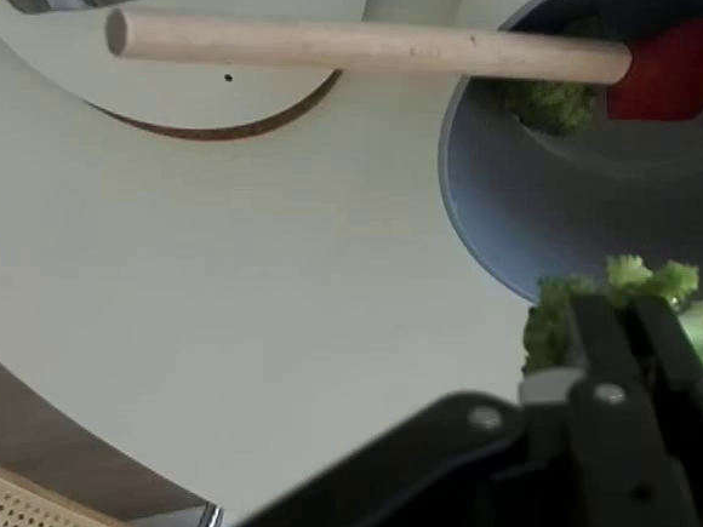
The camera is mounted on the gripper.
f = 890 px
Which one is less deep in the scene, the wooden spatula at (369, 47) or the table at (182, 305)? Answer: The wooden spatula
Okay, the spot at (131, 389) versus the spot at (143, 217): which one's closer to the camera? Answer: The spot at (143, 217)
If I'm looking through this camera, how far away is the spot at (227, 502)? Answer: 82.1 cm
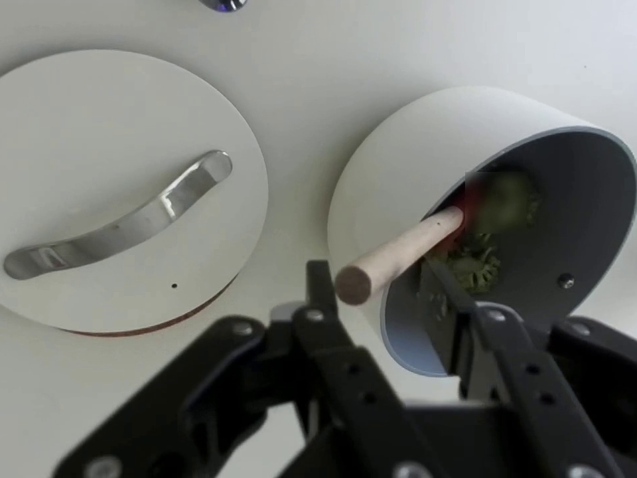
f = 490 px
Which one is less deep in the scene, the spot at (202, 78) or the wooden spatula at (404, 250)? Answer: The wooden spatula at (404, 250)
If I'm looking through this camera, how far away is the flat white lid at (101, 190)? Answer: 30.6 cm
